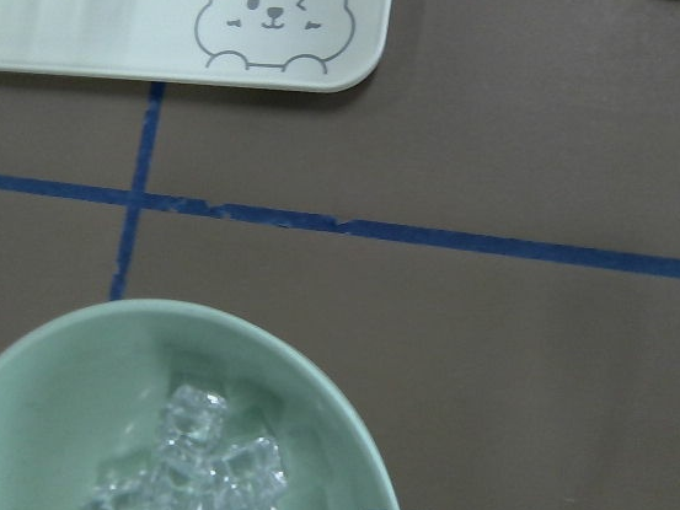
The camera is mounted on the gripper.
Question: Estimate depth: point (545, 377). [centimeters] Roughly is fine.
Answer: 30cm.

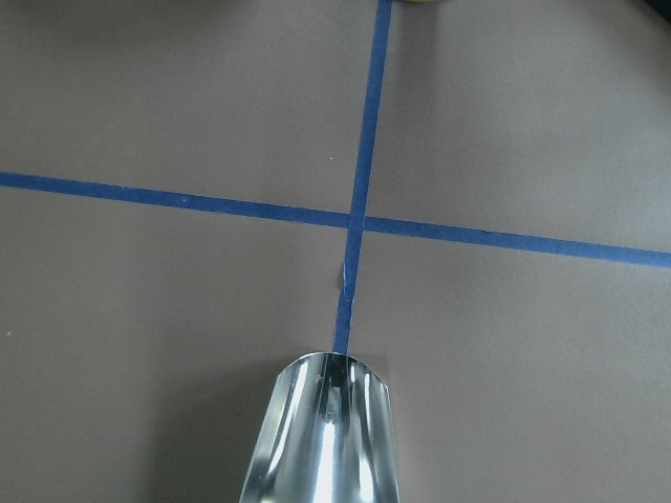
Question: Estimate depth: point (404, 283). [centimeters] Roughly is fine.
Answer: 33cm.

